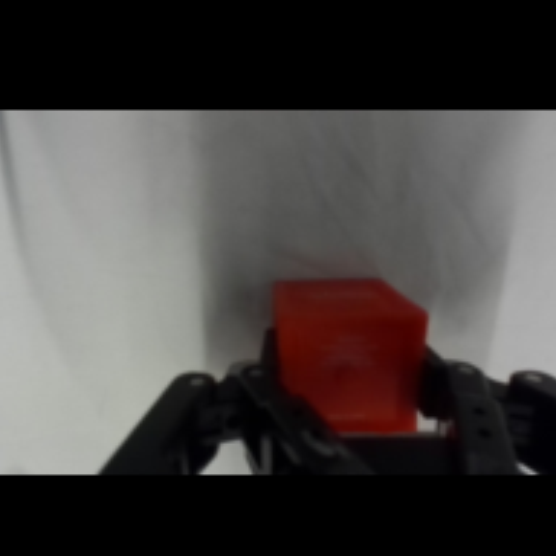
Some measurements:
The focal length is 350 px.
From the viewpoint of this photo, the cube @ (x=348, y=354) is 12 centimeters away.
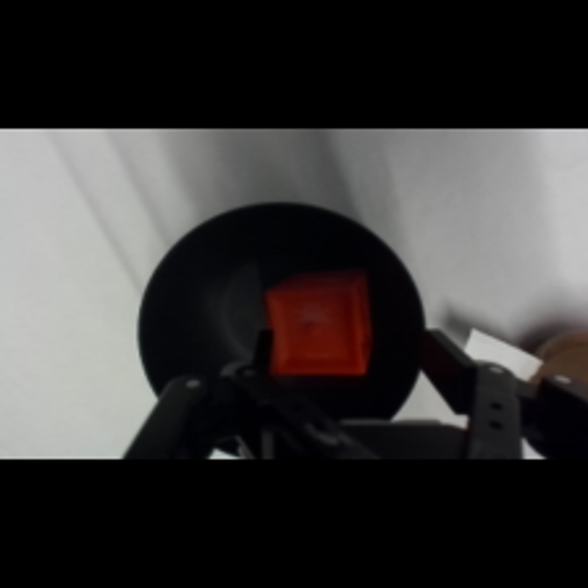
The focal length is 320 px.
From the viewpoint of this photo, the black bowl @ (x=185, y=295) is 22 centimeters away.
